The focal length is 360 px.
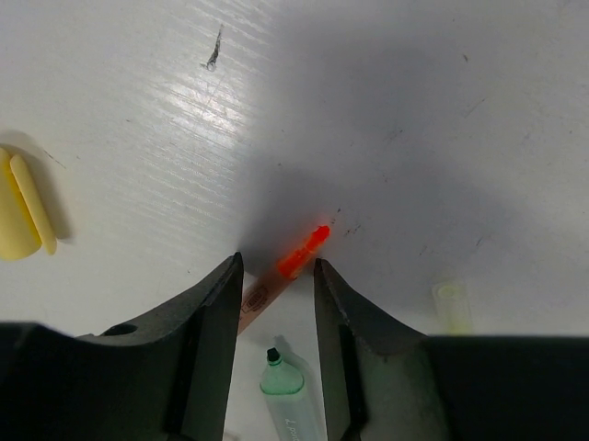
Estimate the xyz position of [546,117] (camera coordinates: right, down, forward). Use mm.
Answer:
(81, -34, 114)

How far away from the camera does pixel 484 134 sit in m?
0.119

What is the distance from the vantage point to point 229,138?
12.7 centimetres

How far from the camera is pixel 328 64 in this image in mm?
113

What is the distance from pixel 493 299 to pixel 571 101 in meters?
0.082

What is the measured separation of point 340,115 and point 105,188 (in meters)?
0.096

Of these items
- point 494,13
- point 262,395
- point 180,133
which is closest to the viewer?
point 494,13

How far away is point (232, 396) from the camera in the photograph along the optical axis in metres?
0.203

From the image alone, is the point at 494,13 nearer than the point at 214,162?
Yes

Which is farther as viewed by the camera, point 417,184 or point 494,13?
point 417,184

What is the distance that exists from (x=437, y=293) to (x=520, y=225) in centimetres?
4.2

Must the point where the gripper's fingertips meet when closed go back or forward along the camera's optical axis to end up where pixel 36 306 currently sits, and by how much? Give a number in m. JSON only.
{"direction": "forward", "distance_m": 0.031}

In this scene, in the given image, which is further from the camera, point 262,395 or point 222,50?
point 262,395

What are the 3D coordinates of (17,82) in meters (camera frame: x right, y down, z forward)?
(-0.096, -0.049, 0.124)

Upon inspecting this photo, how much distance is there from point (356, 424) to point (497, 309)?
0.118m

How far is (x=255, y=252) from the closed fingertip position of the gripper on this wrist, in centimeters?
1.1

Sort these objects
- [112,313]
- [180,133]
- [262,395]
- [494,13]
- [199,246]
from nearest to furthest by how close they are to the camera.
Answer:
[494,13]
[180,133]
[199,246]
[112,313]
[262,395]

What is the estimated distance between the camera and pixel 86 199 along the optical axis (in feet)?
0.478

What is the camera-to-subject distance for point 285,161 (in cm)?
13.0

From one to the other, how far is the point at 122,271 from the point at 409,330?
133mm

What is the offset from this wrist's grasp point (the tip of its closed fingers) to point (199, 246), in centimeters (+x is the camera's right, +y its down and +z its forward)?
(-3.4, -0.8, 0.3)

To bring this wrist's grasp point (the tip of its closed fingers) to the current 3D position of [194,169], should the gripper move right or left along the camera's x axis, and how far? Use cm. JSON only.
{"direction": "left", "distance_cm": 3.1}

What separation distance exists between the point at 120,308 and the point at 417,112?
0.521 ft

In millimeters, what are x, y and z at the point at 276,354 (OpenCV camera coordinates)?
(-8, 63, 172)

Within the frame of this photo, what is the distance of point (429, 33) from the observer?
0.106m

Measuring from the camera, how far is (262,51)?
11.2cm

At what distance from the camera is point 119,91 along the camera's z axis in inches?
4.82
